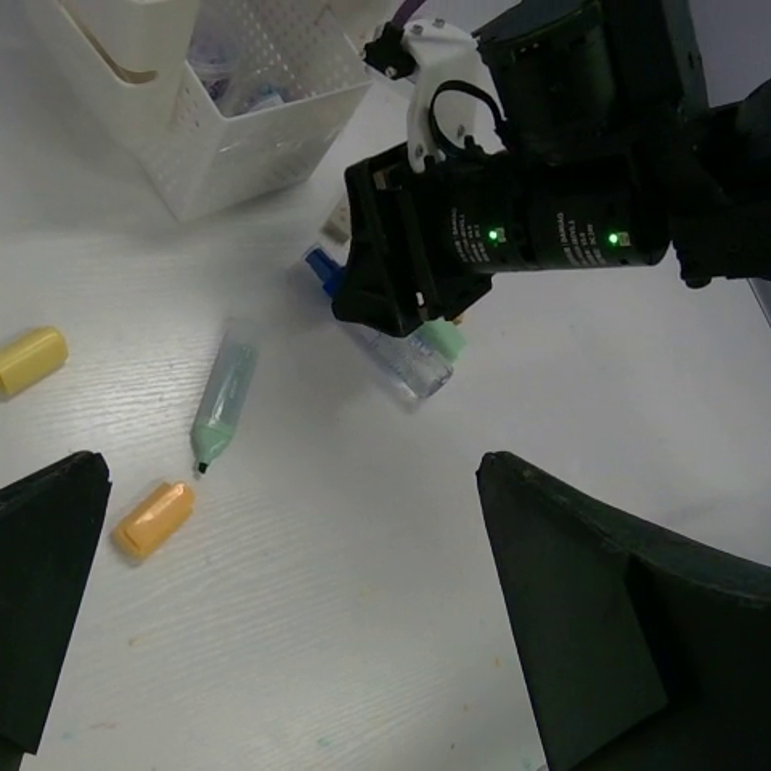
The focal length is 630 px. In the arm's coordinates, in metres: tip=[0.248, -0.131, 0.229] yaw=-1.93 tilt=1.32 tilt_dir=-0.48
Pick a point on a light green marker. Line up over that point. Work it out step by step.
Light green marker: pixel (232, 376)
Going straight down, the gripper lands at: (140, 574)
Error right in the picture ~ 0.041 m
Error up in the picture ~ 0.117 m
Picture right, in the arm's axes = (cos(yaw), sin(yaw)) = (cos(-1.93), sin(-1.93)) = (-0.352, -0.936)
Picture up, in the arm's axes = (-sin(yaw), cos(yaw)) = (0.936, -0.352)
Move = error right * picture right + error up * picture up = 0.041 * (-0.352, -0.936) + 0.117 * (0.936, -0.352) = (0.095, -0.080) m
New position = tip + move = (0.248, -0.131) + (0.095, -0.080) = (0.343, -0.211) m
Length of the move = sqrt(0.095**2 + (-0.080)**2) = 0.124 m
Already lined up (within 0.02 m)? 0.124 >= 0.02, so no
